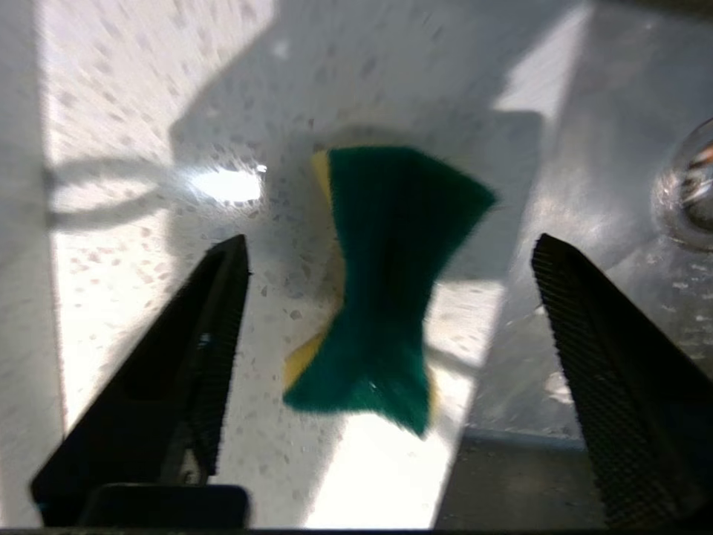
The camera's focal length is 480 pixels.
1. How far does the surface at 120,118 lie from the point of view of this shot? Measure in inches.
That's 5.8 inches.
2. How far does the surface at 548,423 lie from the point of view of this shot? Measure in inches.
That's 18.2 inches.
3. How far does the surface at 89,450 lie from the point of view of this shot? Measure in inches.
That's 2.7 inches.
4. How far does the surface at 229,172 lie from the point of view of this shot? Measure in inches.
That's 6.1 inches.
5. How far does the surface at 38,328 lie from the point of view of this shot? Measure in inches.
That's 6.4 inches.
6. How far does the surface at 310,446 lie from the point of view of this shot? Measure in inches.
That's 7.7 inches.
